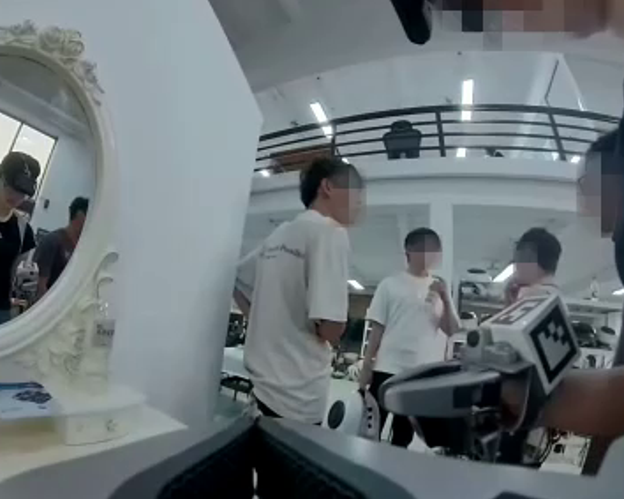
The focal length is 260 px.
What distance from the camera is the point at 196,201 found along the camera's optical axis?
0.853m

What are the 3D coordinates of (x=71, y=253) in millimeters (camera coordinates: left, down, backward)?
(531, -9, -448)

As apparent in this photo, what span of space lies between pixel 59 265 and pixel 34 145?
0.908ft

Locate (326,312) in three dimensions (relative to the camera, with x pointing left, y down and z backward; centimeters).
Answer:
(-5.0, 19.8, -82.6)

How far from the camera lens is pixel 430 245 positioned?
1643 millimetres

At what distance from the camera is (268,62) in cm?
440.5

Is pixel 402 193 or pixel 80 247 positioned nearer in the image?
pixel 80 247

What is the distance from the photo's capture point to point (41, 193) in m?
0.393

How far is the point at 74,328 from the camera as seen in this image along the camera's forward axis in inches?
16.39

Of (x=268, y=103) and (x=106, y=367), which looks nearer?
(x=106, y=367)

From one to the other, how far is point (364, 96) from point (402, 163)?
2579mm

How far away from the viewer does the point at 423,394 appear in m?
0.201

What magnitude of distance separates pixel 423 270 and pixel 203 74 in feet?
5.015

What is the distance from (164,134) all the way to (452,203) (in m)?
2.595

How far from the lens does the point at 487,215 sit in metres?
2.682

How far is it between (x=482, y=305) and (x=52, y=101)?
9.556ft

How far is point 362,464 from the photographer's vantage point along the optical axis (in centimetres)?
5.9

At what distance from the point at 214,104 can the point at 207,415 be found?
1.234 metres

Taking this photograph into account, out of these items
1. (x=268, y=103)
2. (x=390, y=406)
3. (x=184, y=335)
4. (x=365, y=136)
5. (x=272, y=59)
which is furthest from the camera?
(x=268, y=103)

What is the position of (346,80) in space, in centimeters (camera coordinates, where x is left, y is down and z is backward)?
(-70.6, -306.2, -459.1)

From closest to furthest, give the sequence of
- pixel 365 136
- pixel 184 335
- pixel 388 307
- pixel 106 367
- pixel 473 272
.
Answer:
pixel 106 367, pixel 184 335, pixel 388 307, pixel 473 272, pixel 365 136

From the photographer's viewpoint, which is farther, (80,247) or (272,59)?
(272,59)

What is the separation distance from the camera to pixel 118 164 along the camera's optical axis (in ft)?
1.737
